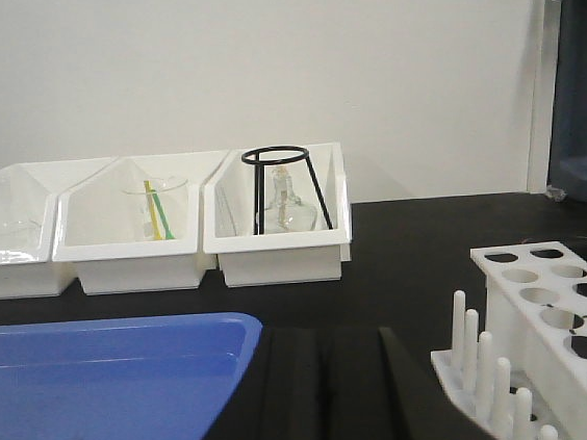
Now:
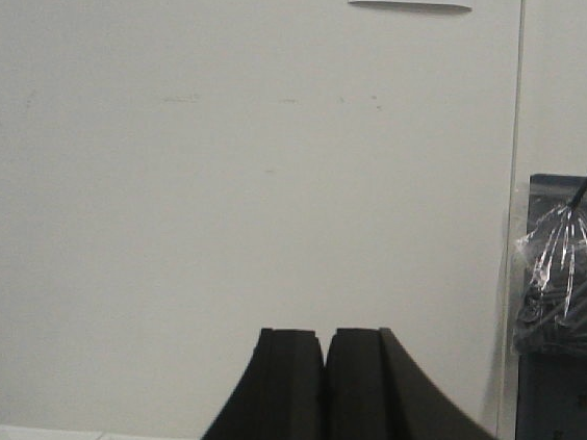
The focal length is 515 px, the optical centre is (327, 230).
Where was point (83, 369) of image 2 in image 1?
[80, 98]
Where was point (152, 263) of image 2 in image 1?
out of view
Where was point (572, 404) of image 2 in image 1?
out of view
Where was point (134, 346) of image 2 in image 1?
[127, 66]
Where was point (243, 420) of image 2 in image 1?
on the gripper
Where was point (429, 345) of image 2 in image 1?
[455, 17]
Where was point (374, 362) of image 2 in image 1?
on the gripper
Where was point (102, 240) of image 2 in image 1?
out of view
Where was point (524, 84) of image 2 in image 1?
out of view
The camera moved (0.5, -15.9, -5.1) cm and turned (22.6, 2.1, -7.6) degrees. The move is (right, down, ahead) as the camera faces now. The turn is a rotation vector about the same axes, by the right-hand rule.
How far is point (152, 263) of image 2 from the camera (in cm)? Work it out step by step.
Match in image 1: out of view, so can't triangulate
Estimated depth ≈ 83.7 cm
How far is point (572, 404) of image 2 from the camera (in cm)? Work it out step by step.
Match in image 1: out of view, so can't triangulate
Estimated depth ≈ 80.8 cm
